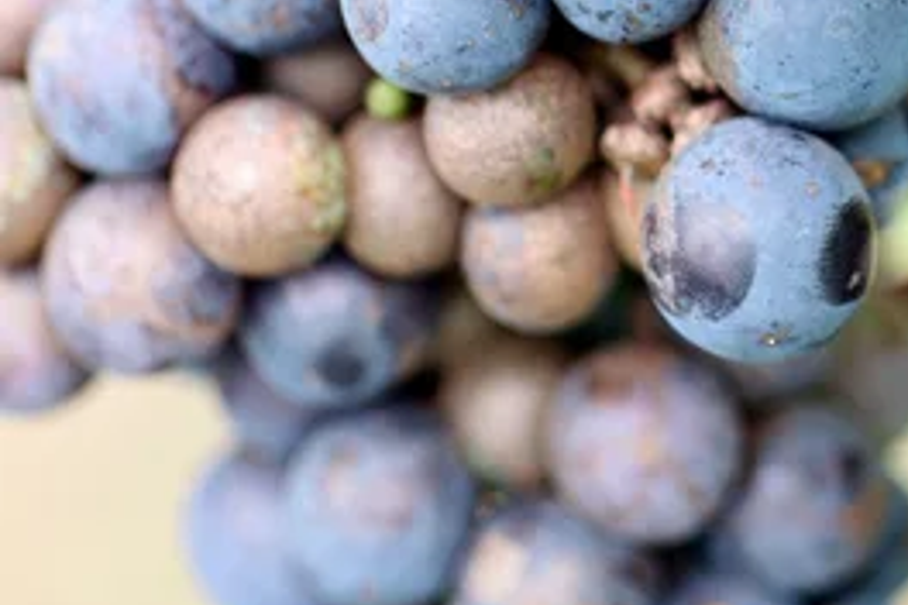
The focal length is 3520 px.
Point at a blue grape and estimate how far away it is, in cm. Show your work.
Position in the image: (758, 242)
Endpoints: (748, 118), (765, 359)
Size in pixels = sqrt((765 - 748)**2 + (359 - 118)**2) = 242 px
Physical size ~ 1.7 cm
Depth = focal length * physical size / size in pixels = 3520 * 1.7 / 242 = 24.7 cm
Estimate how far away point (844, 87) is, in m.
0.252
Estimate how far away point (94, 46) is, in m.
0.281
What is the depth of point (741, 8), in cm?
25.1
